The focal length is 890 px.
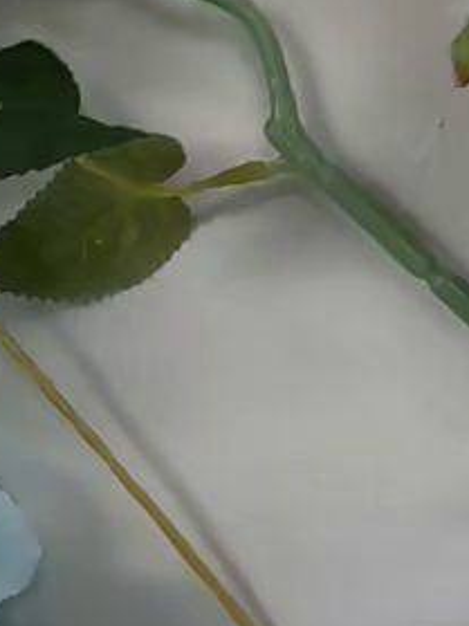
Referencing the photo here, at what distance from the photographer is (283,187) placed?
0.599ft

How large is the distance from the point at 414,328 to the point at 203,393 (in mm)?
51

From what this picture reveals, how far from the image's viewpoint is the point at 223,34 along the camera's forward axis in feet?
0.595

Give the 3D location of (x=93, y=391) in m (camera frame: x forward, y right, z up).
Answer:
(0.214, -0.034, -0.019)

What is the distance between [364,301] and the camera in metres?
0.180

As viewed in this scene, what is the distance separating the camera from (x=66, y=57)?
0.655 feet

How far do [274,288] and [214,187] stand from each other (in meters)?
0.026

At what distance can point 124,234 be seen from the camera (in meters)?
0.196

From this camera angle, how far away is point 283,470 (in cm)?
19.5

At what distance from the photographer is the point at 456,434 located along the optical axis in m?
0.176

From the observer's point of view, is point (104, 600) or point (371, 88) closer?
point (371, 88)

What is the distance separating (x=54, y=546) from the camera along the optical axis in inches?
9.03

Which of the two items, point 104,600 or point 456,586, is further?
point 104,600

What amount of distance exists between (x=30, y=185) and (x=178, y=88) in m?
0.047

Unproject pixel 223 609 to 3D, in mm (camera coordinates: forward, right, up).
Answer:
(209, -3, -68)

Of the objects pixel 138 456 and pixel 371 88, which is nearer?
pixel 371 88

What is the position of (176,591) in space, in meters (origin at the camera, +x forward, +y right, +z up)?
(0.214, -0.014, -0.066)

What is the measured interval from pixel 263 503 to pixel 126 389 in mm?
41

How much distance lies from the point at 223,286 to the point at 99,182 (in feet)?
0.115

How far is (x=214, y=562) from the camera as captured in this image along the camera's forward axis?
8.18 inches
